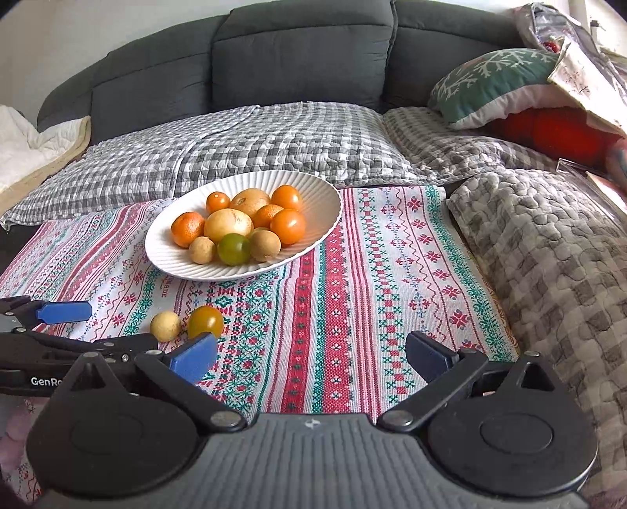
Q: Report the depth value at the spot at pixel (154, 469). In cm, please.
A: 3.6 centimetres
Q: Which is farther from the spot the photo was taken from, the spot at pixel (205, 411) or the orange-green tomato at (205, 320)?
A: the orange-green tomato at (205, 320)
Q: What's the straight distance from the orange-green tomato at (205, 320) over to the lumpy grey blanket at (549, 255), in cm?
A: 28.6 centimetres
Q: What's the camera depth reading for the lumpy grey blanket at (549, 255), in cm?
A: 18.6 centimetres
Q: Which of these is closer to the viewer: the white ribbed plate at (329, 204) or the spot at pixel (286, 372)?
A: the spot at pixel (286, 372)
Q: Distance of the spot at pixel (80, 226) from camera < 17 centimetres? (Y/N)
A: N
Q: Which has the lower depth value, the tan round fruit at (165, 325) or the spot at pixel (417, 219)?
A: the tan round fruit at (165, 325)
